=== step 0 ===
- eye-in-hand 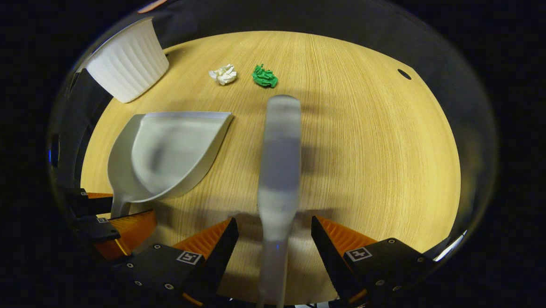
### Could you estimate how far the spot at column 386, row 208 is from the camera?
0.144 m

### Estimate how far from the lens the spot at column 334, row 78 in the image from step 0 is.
0.225 m

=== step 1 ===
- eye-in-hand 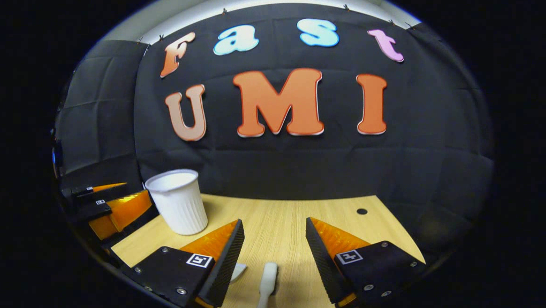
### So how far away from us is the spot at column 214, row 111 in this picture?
0.614 m

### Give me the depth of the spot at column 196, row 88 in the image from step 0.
0.227 m

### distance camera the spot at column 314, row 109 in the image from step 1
0.550 m

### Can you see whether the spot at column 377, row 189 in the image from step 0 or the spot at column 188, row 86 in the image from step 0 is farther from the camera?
the spot at column 188, row 86 in the image from step 0

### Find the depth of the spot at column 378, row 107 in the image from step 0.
0.200 m

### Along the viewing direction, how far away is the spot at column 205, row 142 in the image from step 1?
0.662 m

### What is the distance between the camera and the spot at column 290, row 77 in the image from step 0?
0.225 m

